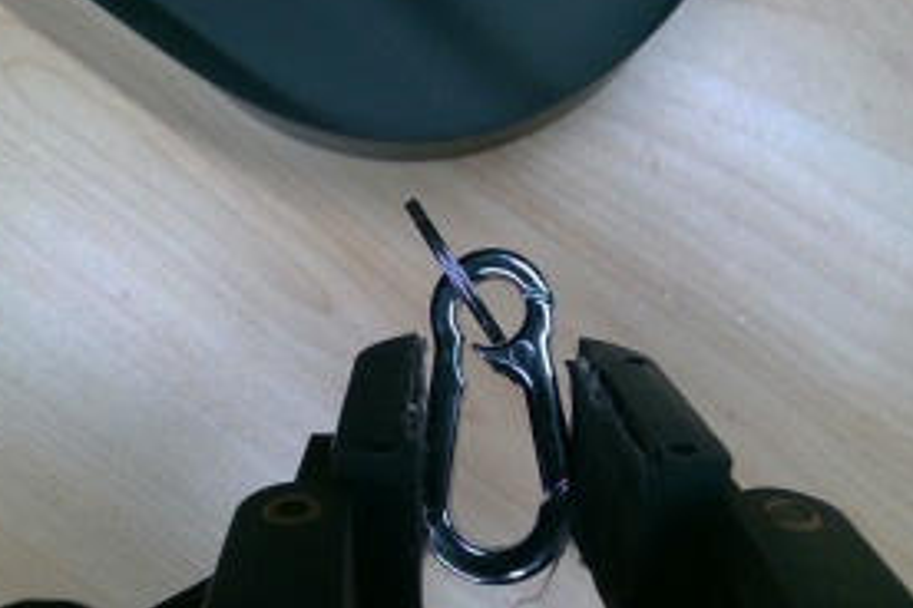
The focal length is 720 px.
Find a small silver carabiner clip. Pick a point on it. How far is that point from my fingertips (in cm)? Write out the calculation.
Where the fingertips would meet: at (495, 414), depth ≈ 11.2 cm
Small silver carabiner clip: at (521, 355), depth ≈ 10.7 cm
Forward = object depth - fingertip depth = 10.7 - 11.2 = -0.5 cm
Right of the fingertips ≈ 0.3 cm
Down from the fingertips ≈ -0.9 cm
Total distance = √(forward² + right² + down²) = √((-0.5)² + 0.3² + (-0.9)²) = 1.1 cm
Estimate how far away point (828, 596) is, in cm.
6.0
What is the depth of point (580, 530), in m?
0.096
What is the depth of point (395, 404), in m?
0.086
